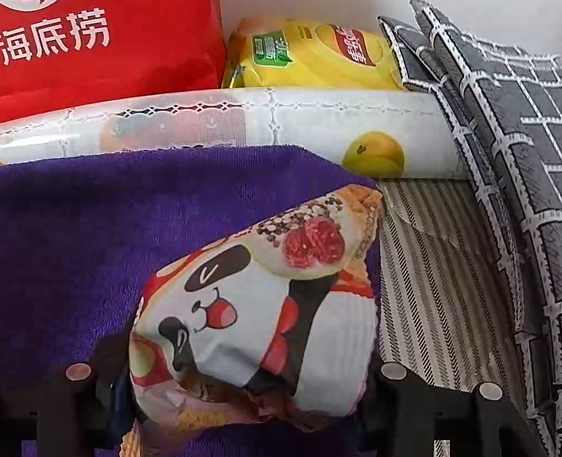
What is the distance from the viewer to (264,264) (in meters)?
0.075

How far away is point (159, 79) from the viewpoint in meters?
0.198

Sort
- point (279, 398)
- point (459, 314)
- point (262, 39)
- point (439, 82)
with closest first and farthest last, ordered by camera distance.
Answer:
point (279, 398) → point (459, 314) → point (439, 82) → point (262, 39)

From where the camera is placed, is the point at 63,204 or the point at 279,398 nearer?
the point at 279,398

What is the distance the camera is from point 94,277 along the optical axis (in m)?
0.157

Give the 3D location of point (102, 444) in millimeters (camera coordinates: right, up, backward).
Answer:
(-39, -50, -60)

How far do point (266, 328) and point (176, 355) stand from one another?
0.066 feet

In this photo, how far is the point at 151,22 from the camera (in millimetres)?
167

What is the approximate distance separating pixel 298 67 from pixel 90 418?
233 millimetres

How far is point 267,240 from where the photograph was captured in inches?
3.08

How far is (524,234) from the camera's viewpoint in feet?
0.469

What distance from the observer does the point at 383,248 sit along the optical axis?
0.191 metres

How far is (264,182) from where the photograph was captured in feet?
0.577

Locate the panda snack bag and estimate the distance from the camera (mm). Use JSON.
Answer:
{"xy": [257, 320], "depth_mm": 68}

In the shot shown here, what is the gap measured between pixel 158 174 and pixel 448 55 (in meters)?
0.185

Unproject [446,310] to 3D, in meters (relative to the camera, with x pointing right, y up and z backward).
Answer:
(0.091, -0.044, -0.169)

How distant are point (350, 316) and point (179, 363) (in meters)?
0.037

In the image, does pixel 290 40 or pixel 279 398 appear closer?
pixel 279 398
